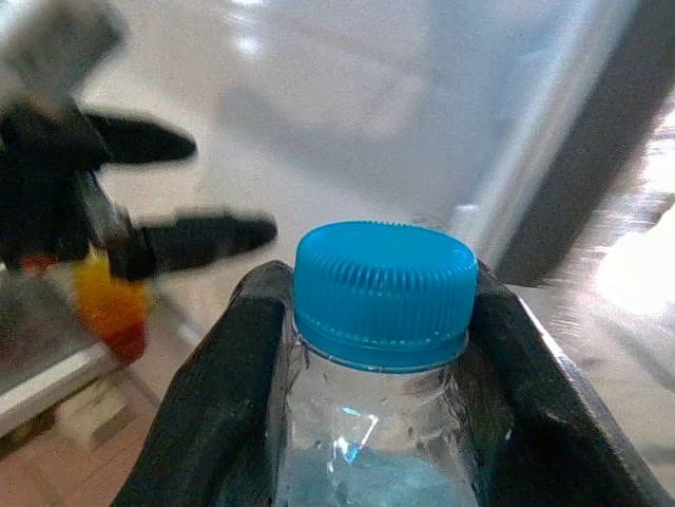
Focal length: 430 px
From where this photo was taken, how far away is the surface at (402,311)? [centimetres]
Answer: around 6.1 centimetres
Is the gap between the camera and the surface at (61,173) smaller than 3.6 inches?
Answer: no
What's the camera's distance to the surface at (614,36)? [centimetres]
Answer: around 16.0 centimetres
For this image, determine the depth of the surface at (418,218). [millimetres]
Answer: around 259 millimetres
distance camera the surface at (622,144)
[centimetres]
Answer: around 17.6 centimetres
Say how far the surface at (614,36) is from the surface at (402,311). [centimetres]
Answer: around 16.5 centimetres
